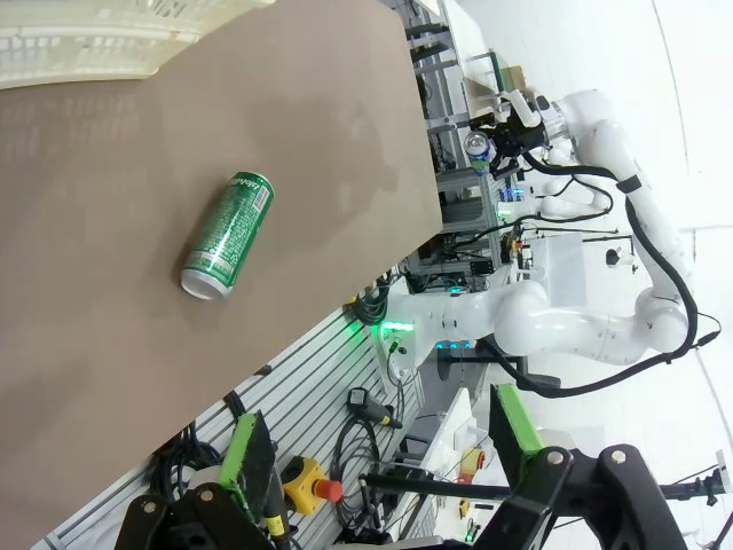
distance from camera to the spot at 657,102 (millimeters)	3030
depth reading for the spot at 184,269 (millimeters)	360
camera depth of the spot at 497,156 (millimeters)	796
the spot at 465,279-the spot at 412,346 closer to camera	spot at 412,346
